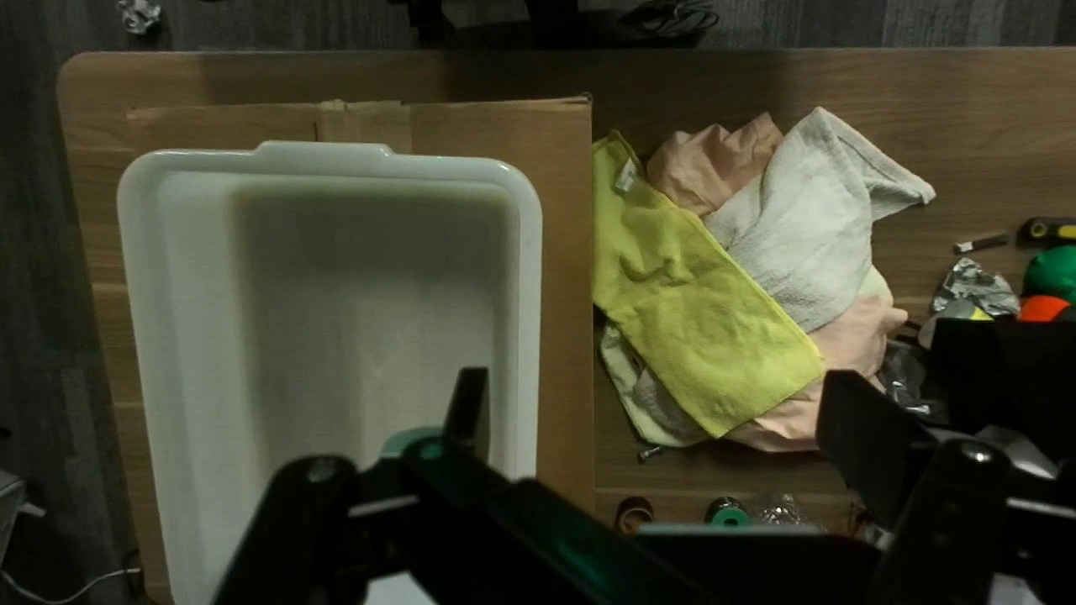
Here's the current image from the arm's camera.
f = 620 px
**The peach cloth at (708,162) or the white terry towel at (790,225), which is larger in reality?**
white terry towel

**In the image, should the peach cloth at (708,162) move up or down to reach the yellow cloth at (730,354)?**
down

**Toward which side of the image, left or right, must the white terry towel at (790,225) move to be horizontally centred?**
left

